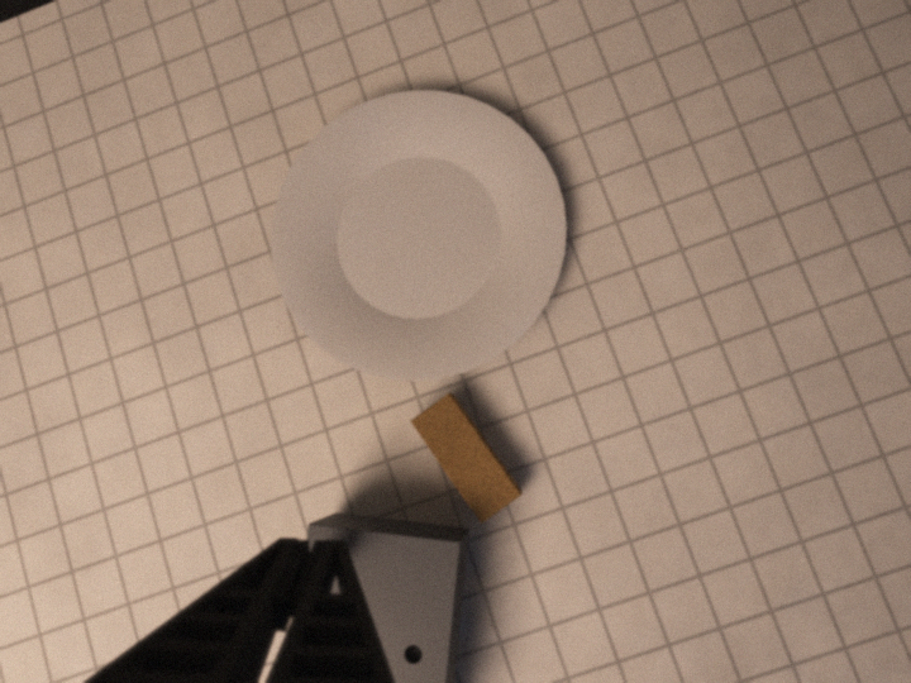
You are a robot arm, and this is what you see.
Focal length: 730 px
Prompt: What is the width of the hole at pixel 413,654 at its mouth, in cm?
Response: 1.0 cm

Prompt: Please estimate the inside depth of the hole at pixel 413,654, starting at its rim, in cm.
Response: 1.0 cm

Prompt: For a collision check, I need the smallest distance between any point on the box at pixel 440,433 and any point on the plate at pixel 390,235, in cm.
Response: 1.0 cm

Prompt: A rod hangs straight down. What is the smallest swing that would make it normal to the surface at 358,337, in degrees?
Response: 12 deg

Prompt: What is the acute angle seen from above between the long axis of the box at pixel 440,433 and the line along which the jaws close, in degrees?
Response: 52 deg

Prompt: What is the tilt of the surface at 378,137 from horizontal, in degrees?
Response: 14 deg

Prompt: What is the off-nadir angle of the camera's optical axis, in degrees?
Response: 9 deg

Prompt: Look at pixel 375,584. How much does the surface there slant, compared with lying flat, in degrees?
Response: 0 deg

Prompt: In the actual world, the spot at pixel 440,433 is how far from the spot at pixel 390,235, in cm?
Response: 13.3 cm

